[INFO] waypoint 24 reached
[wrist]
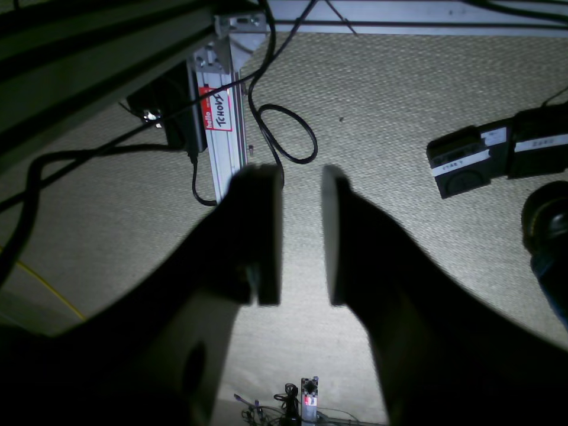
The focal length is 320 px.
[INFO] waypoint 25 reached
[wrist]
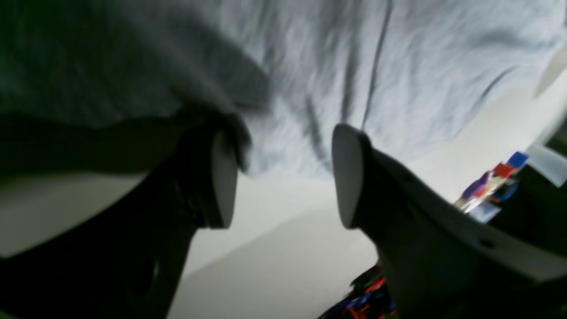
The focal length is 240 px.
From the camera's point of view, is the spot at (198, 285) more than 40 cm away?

Nope.

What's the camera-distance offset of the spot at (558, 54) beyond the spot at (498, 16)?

8.2 cm.

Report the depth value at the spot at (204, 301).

21.8 cm.

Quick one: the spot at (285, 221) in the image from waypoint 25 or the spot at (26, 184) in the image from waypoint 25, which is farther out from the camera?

The spot at (285, 221) in the image from waypoint 25.

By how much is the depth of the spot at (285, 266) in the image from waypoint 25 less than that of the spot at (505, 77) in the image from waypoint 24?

38.2 cm.

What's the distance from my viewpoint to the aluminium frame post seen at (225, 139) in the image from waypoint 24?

67.8 cm.

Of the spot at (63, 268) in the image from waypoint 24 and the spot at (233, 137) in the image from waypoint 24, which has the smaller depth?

The spot at (233, 137) in the image from waypoint 24.

